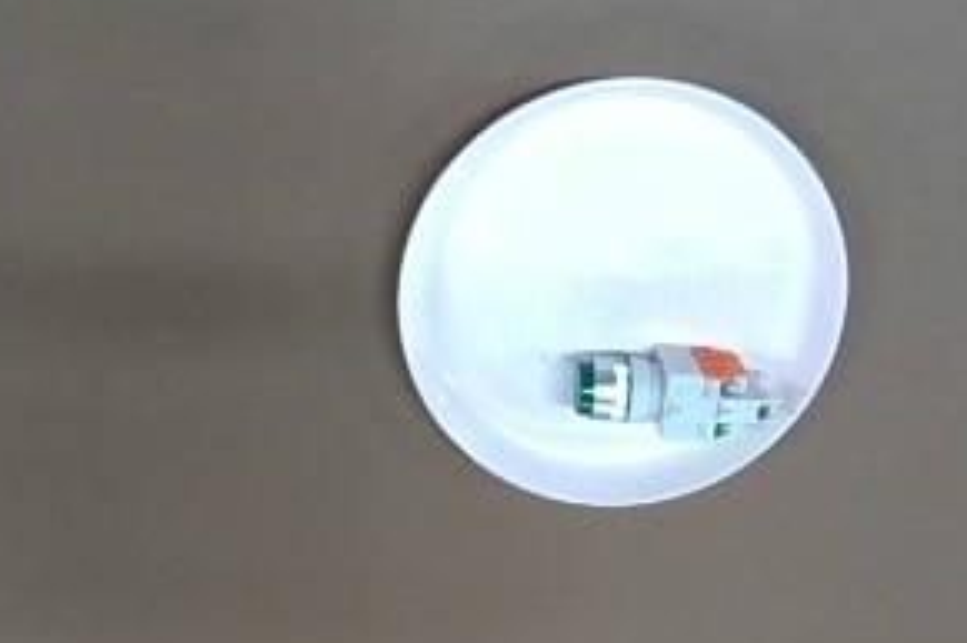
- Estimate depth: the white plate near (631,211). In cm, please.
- 53.4cm
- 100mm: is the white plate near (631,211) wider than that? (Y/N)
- Y
